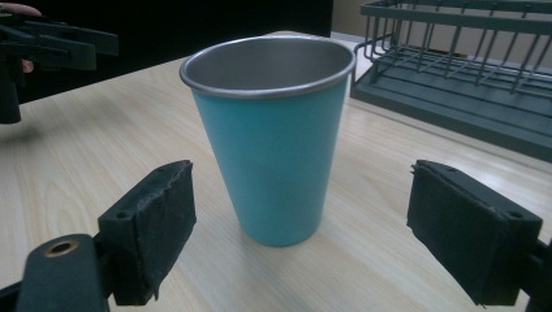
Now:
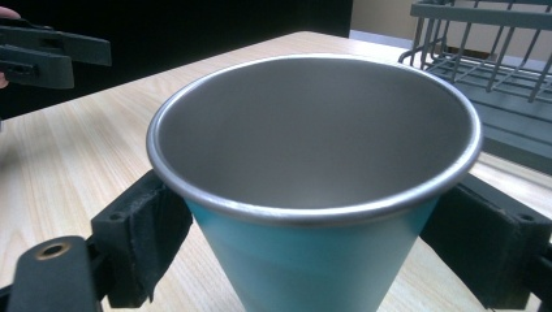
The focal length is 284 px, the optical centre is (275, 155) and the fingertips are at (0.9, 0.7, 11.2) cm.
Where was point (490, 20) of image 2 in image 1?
[421, 18]
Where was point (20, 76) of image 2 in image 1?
[55, 59]
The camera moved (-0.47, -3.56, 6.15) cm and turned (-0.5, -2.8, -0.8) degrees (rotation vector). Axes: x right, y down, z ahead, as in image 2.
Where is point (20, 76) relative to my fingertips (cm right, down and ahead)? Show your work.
Same point in image 1: (55, 59)
Lens distortion: small
Without the rotation = (55, 59) rotated by (0.5, 2.8, 0.8) degrees = (77, 57)
Shift in x = 77 - 20 = 57 px
Pixels from centre = 77 - 275 = -198 px
Depth = (focal length * move right - pixels from centre * move ahead) / shift = (284 * (-0.47) - (-198) * 6.15) / 57 = (-133.48 - (-1217.7)) / 57 = 1084.22 / 57 = 19.0 cm
Right of the camera ≈ -17.2 cm
Down from the camera ≈ -5.4 cm
From the fingertips = (right, down, depth) - fingertips = (-17.2, -5.4, 19.0) - (0.9, 0.7, 11.2) = (-18.1, -6.1, 7.8) cm
Would the fingertips close on that exact spot? no
